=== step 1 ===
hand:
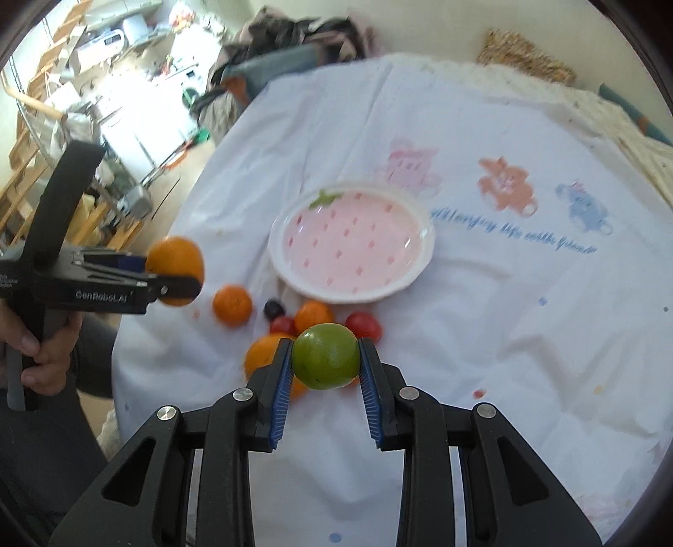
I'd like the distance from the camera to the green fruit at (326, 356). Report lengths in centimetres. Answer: 10.2
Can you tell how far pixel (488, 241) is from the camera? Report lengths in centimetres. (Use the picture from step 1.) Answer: 27.2
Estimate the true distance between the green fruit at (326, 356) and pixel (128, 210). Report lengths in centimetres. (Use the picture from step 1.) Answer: 207.3
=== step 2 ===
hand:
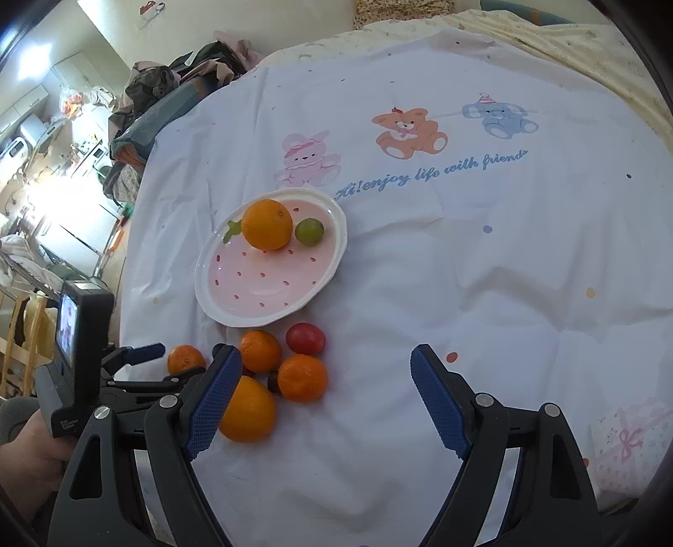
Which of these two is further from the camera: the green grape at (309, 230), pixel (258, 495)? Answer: green grape at (309, 230)
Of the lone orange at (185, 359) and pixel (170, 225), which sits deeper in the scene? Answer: pixel (170, 225)
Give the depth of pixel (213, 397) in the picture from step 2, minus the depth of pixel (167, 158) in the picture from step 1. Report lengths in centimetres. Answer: -194.7
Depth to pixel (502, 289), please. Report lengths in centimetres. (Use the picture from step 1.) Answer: 23.5
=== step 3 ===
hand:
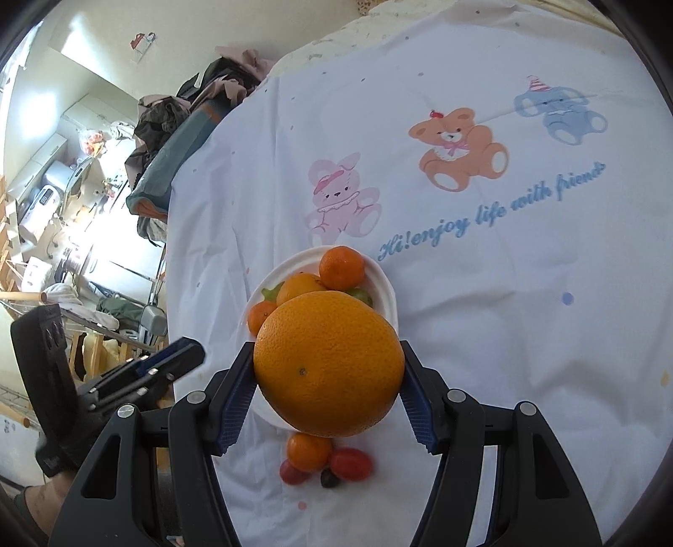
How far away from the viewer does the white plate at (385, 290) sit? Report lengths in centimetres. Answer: 22.7
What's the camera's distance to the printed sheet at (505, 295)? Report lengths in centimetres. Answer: 16.9
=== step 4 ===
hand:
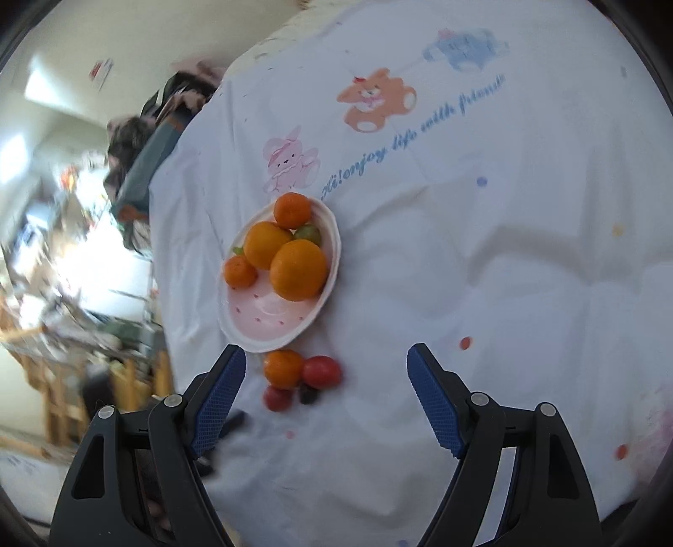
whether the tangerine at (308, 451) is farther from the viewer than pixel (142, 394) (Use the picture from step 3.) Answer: yes
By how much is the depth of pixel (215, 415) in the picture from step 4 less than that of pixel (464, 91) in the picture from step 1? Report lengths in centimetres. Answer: 45.6
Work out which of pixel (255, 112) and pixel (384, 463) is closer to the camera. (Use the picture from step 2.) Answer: pixel (384, 463)
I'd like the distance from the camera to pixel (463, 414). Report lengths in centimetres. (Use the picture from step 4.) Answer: 6.6
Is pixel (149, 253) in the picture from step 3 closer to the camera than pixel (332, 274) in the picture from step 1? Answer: no
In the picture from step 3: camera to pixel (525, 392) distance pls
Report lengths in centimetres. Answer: 13.4
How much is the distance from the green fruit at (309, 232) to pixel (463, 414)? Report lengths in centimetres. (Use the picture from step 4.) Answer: 24.4
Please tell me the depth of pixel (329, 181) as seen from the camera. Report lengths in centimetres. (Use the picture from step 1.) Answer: 38.7
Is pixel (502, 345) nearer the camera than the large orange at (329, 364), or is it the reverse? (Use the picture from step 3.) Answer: large orange at (329, 364)
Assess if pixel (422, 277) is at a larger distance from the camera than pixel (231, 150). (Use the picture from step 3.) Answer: no
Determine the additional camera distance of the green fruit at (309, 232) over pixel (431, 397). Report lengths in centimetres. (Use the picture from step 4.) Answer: 19.7
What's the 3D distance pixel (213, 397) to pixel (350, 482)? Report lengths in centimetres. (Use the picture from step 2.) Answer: 14.1
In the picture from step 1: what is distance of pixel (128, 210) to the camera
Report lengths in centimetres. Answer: 145.8
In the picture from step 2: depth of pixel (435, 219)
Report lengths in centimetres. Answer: 24.9
